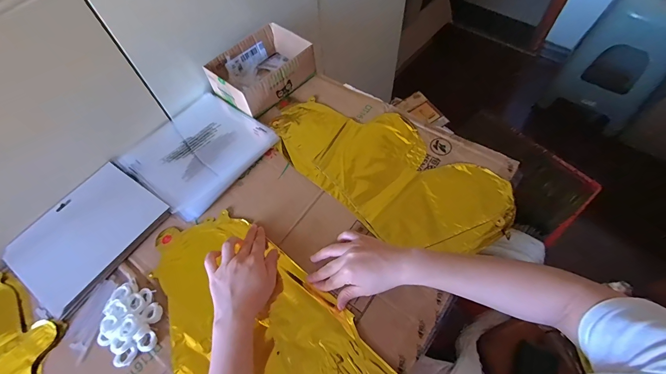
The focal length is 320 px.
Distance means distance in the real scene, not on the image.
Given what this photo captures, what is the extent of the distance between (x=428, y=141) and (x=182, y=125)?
1.609 feet

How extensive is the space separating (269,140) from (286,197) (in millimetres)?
120

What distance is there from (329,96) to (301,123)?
9.5 centimetres

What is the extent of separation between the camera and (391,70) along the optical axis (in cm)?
155.9

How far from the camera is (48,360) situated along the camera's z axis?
425mm

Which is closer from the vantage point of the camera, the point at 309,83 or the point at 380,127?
the point at 380,127

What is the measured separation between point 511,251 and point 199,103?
0.759m

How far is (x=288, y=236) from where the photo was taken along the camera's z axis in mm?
508

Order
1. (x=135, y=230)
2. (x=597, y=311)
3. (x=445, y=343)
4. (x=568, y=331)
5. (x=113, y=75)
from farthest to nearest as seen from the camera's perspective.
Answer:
(x=445, y=343) > (x=113, y=75) > (x=135, y=230) > (x=568, y=331) > (x=597, y=311)

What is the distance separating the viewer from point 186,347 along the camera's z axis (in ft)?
1.393

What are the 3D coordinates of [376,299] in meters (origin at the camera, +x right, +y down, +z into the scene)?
(0.062, 0.160, 0.453)

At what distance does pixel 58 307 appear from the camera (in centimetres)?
45.4

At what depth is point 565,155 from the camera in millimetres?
2112

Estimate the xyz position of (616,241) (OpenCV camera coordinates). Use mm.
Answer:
(1227, 237, 1376)

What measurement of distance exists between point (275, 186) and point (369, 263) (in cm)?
22.6

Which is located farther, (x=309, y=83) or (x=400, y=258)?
(x=309, y=83)

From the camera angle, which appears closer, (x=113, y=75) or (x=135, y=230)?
(x=135, y=230)

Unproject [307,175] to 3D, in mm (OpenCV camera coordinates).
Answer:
(-45, -21, 556)

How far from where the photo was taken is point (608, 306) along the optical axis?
330 mm

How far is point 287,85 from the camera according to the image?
2.092 feet

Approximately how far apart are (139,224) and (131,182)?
0.276 feet

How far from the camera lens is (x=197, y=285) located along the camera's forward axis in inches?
18.45

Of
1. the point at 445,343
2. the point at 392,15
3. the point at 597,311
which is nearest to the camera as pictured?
the point at 597,311
